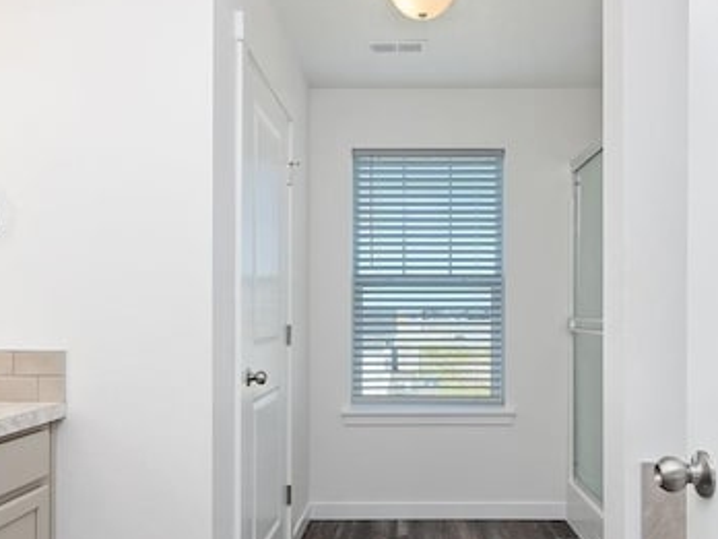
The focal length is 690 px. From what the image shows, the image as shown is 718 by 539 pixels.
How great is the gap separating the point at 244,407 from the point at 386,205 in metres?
1.92

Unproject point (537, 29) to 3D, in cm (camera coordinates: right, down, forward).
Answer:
(81, -108, 316)

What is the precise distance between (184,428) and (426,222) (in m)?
2.34

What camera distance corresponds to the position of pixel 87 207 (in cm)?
208

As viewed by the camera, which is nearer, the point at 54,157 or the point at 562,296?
the point at 54,157

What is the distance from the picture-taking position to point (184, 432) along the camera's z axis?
6.58 feet

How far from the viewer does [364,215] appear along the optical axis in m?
4.05

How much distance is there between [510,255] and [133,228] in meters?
2.41

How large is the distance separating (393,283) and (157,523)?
2.27m

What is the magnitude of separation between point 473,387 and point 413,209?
1.09m

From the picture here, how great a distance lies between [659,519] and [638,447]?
20cm

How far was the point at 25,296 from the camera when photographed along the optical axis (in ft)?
6.77

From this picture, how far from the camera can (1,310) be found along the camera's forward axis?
207 cm

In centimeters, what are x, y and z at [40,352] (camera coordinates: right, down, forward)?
(-91, 24, 204)

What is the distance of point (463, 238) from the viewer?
13.2 ft

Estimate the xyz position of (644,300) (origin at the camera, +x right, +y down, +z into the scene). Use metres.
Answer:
(0.80, 0.09, 1.89)

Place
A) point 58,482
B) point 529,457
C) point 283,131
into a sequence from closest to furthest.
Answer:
point 58,482 < point 283,131 < point 529,457

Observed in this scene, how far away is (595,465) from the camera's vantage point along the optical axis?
129 inches

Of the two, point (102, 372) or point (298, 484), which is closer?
point (102, 372)

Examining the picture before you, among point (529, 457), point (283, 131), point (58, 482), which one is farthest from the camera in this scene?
point (529, 457)

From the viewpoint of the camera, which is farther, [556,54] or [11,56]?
[556,54]

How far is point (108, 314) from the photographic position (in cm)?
205

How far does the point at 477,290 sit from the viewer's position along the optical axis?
3.98m
